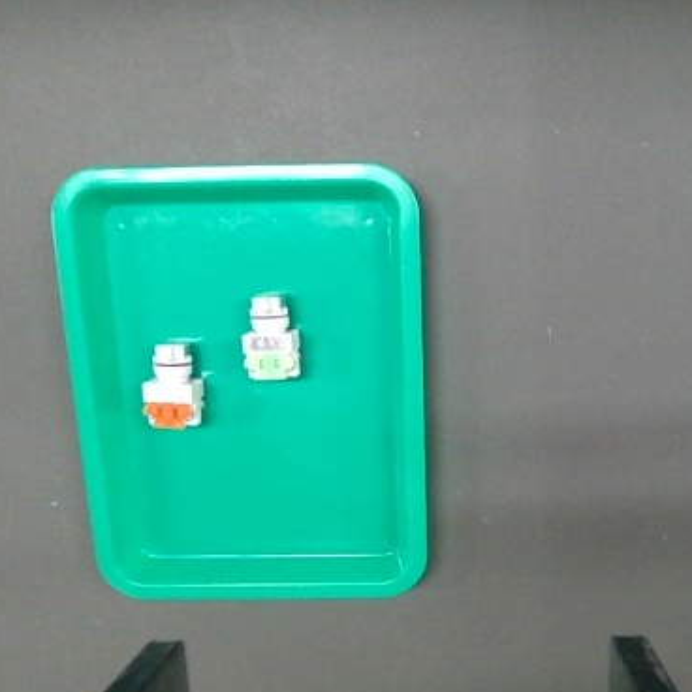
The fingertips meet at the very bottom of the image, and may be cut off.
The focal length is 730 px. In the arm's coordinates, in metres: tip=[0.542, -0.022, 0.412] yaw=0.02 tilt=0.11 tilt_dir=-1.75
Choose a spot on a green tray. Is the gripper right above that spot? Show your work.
Green tray: at (288, 497)
Spot straight below the gripper: (445, 390)
Offset right in the picture ≈ -0.130 m
Offset up in the picture ≈ -0.085 m
Picture right, in the arm's axes = (cos(yaw), sin(yaw)) = (cos(0.02), sin(0.02)) = (1.000, 0.020)
Picture up, in the arm's axes = (-sin(yaw), cos(yaw)) = (-0.020, 1.000)
Move = offset right × picture right + offset up × picture up = -0.130 × (1.000, 0.020) + (-0.085) × (-0.020, 1.000) = (-0.128, -0.088) m
Goal = tip + move = (0.542, -0.022) + (-0.128, -0.088) = (0.414, -0.110) m
Distance to move = √((-0.128)² + (-0.088)²) = 0.155 m
Lined up (within 0.02 m)? 0.155 ≥ 0.02, so no
